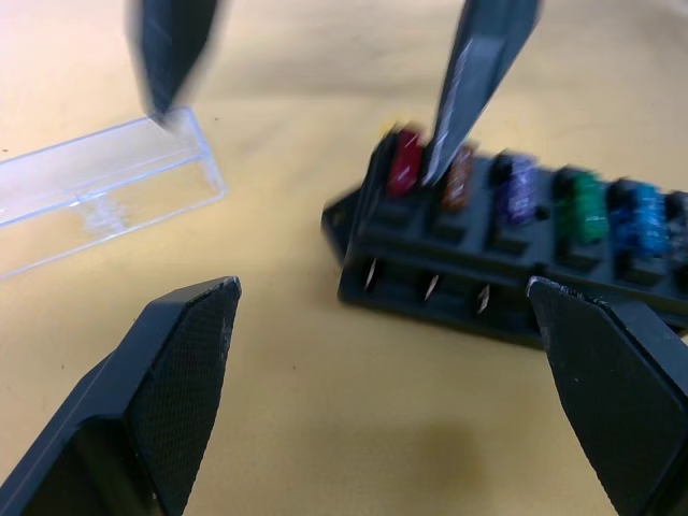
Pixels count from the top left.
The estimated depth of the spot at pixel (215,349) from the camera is 8.6 centimetres.
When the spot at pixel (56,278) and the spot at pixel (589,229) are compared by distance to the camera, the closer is the spot at pixel (589,229).
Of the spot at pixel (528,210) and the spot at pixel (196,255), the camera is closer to the spot at pixel (528,210).
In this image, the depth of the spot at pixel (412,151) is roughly 12.8 centimetres.
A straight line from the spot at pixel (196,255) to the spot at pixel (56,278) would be 5.3 centimetres long.
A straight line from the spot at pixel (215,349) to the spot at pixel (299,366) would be 4.9 centimetres long.
